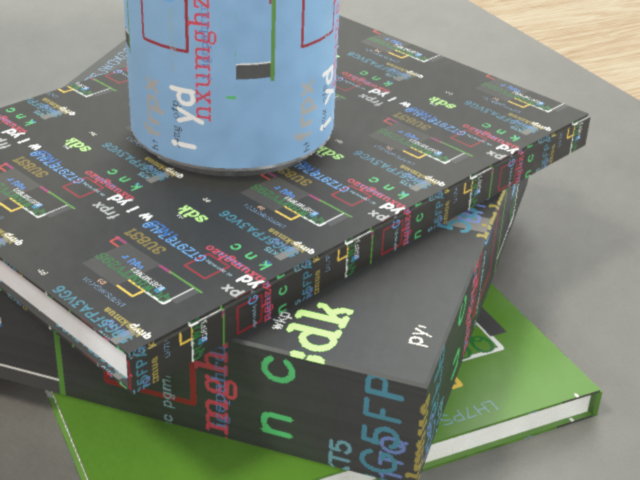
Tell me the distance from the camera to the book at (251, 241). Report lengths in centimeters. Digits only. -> 31.3
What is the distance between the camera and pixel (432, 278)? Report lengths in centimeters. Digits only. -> 32.2
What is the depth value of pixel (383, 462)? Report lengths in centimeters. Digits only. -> 30.0
